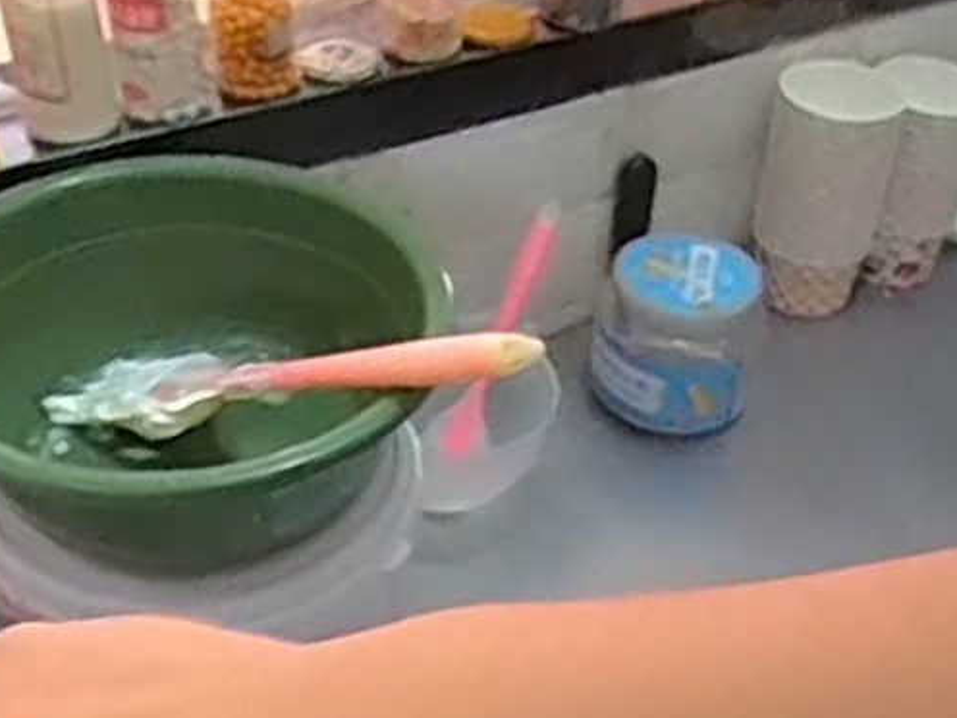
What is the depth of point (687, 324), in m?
0.83
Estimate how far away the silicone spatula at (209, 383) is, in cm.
60.7
